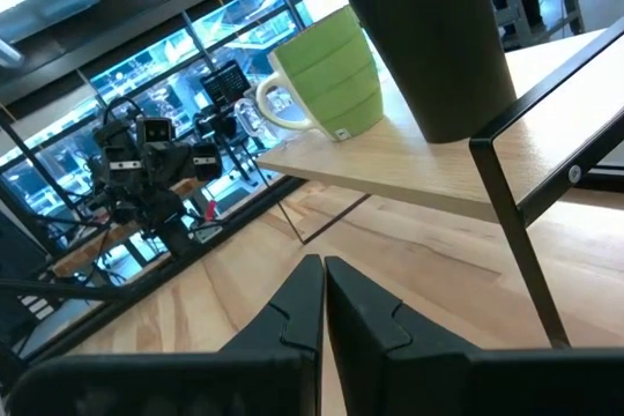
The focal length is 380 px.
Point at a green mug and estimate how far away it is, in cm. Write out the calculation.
Position in the image: (324, 67)
Edges: (296, 39), (346, 139)
Size in the image = √((346 - 296)² + (139 - 39)²) = 112 px
Real size ≈ 10.0 cm
Depth = focal length × real size / size in the image = 380 × 10.0 / 112 = 33.9 cm
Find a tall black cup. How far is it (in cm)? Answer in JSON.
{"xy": [433, 36], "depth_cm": 20.0}
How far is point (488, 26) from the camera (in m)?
0.20
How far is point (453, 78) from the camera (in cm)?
21.0
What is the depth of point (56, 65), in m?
3.01
